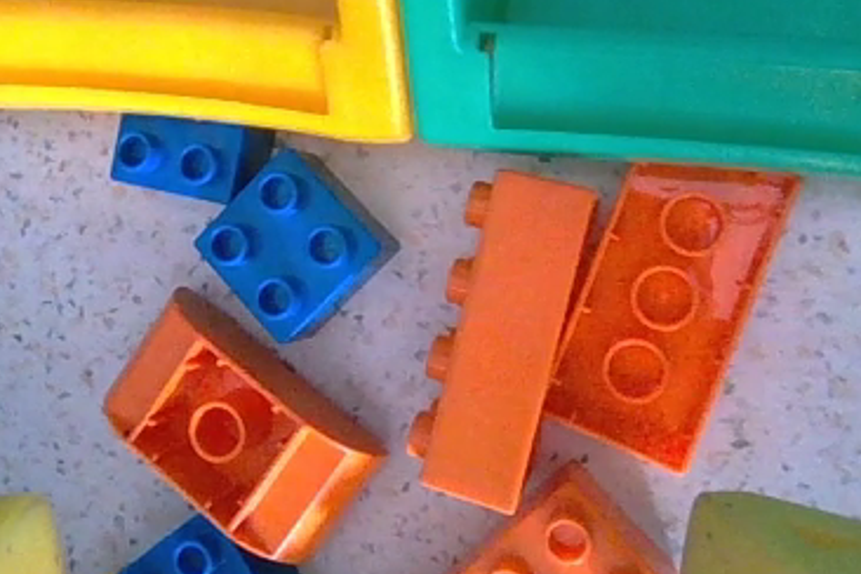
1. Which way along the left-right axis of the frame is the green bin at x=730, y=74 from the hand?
Right
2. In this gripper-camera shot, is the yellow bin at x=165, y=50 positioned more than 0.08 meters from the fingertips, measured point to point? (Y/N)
Y
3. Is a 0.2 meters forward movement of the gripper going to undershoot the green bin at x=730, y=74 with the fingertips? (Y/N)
N
